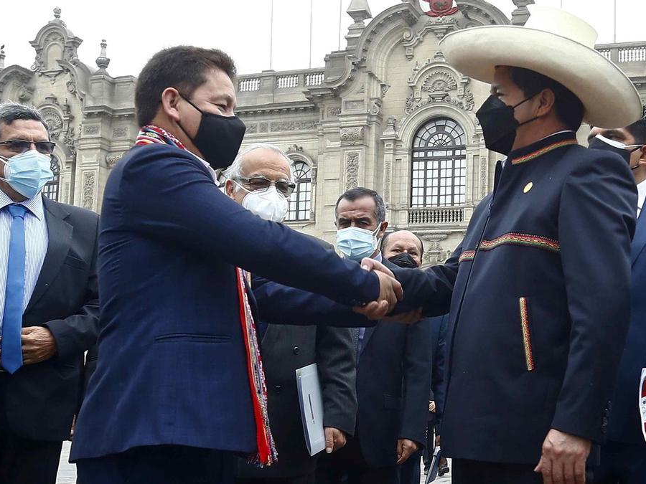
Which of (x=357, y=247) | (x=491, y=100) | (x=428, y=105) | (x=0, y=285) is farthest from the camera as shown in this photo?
(x=428, y=105)

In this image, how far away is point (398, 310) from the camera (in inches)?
167

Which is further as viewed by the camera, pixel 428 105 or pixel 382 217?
pixel 428 105

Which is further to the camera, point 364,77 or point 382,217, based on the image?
point 364,77

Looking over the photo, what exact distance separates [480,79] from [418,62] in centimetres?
2805

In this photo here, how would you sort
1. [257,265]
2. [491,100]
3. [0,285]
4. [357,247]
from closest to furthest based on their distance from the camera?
[257,265] < [491,100] < [0,285] < [357,247]

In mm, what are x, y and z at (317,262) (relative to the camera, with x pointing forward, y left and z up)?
(3571, 19, -71)

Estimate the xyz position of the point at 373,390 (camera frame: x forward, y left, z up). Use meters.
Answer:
(6.41, -0.32, -0.94)

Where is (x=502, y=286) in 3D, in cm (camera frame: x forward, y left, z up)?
(374, -67, -17)

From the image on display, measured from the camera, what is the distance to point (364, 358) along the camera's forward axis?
649cm

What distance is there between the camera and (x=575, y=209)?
11.9 ft

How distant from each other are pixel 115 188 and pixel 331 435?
2.45 meters

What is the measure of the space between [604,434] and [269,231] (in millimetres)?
1366

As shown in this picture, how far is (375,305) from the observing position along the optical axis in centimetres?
388

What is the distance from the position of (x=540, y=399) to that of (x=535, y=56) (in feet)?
4.24

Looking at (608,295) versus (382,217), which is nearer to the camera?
(608,295)

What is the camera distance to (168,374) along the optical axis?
11.1 ft

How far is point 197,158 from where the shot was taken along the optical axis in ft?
11.9

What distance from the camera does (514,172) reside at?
4.06 m

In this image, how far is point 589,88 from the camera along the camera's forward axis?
387cm

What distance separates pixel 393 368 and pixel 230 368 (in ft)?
10.3

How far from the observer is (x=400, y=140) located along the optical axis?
3143 cm

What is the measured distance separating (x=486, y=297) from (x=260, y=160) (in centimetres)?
196
